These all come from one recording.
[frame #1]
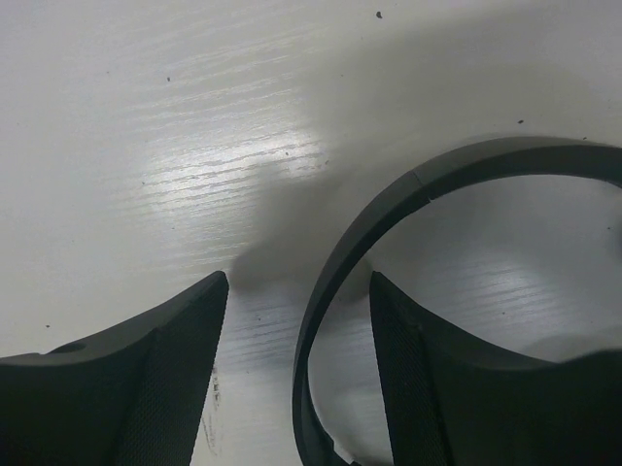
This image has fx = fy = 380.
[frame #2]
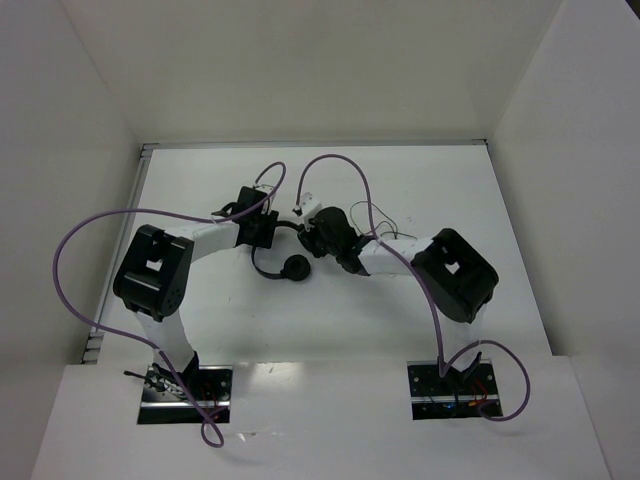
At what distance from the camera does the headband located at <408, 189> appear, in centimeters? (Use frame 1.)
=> About 12.9 centimetres
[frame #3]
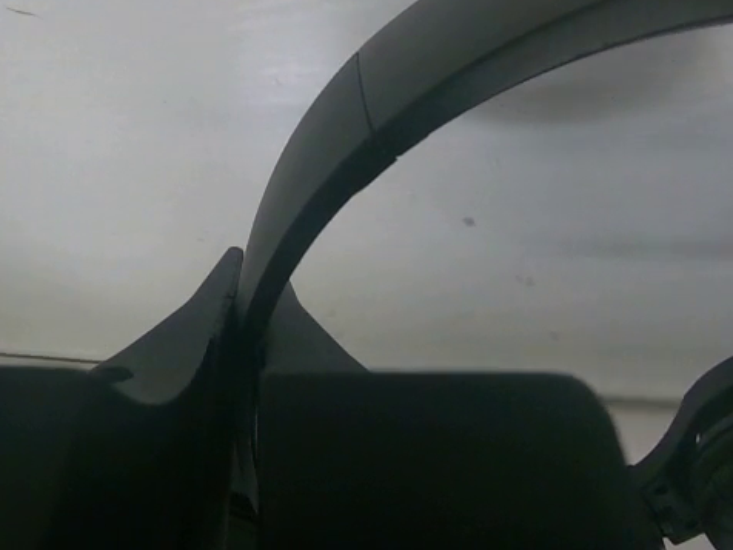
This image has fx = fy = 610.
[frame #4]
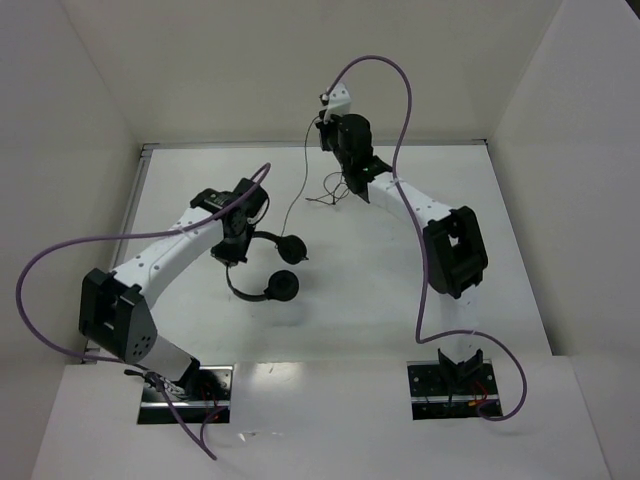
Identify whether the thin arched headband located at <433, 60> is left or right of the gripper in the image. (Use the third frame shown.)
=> Right
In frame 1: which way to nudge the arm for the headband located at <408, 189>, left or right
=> Right
